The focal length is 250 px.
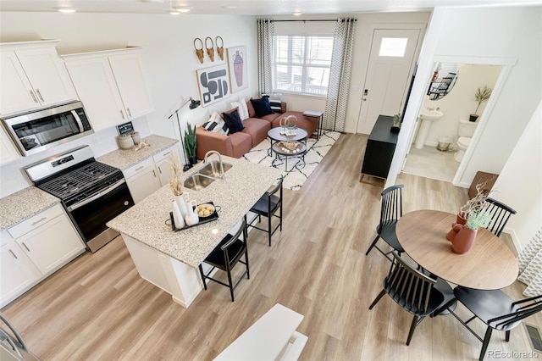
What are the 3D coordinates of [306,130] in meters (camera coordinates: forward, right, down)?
(6.06, 0.88, -1.23)

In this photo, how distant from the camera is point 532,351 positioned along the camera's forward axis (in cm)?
229

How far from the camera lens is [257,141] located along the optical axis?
586 centimetres

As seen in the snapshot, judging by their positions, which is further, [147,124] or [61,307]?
[147,124]

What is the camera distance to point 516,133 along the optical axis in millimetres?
3812

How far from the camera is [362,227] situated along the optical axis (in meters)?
3.66

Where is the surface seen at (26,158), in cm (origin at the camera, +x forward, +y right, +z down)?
(290, -285, -26)

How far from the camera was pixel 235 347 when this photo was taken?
1.29 meters

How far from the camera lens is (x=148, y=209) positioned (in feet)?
8.70

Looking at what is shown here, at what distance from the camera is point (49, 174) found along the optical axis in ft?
10.1

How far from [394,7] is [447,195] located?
10.5ft

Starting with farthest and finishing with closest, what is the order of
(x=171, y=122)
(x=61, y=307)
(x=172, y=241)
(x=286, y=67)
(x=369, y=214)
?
(x=286, y=67) > (x=171, y=122) > (x=369, y=214) > (x=61, y=307) > (x=172, y=241)

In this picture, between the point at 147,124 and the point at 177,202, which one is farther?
the point at 147,124

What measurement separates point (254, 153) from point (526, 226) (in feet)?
14.9

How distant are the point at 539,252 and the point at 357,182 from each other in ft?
8.19

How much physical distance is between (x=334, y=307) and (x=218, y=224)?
1528 millimetres

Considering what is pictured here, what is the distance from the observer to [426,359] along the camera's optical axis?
88.4 inches

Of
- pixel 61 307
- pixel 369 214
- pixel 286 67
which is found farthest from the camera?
pixel 286 67

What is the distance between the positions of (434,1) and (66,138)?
3.94 meters

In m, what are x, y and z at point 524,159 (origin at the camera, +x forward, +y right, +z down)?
(3.28, 3.35, -0.27)

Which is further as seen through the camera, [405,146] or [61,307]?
[405,146]

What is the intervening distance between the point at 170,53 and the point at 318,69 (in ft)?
12.1

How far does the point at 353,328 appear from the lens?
2477mm
